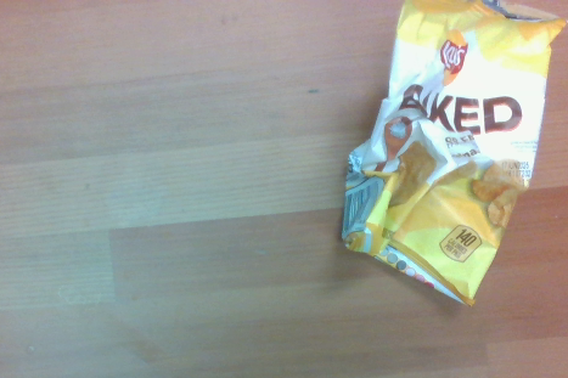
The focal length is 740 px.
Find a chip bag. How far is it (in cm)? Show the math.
Position in the image: (444, 159)
Edge pixels: (378, 113), (533, 167)
Size in pixels = sqrt((533 - 378)**2 + (167 - 113)**2) = 164 px
Physical size ~ 8.9 cm
Depth = focal length * physical size / size in pixels = 740 * 8.9 / 164 = 40.2 cm
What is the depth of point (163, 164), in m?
0.43
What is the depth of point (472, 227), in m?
0.41
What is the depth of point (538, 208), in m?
0.43
